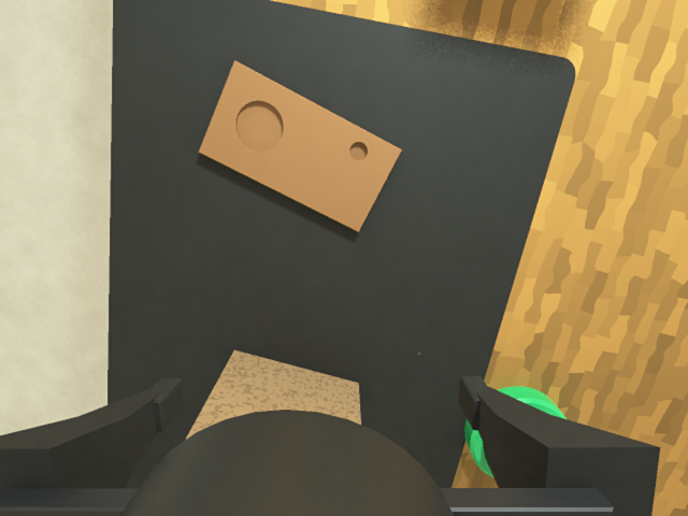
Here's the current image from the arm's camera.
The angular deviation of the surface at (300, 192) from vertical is 90 deg.
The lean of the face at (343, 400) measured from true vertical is 0 deg.
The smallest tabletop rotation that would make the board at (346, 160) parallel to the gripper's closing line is 28 deg.
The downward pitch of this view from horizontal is 75 deg.
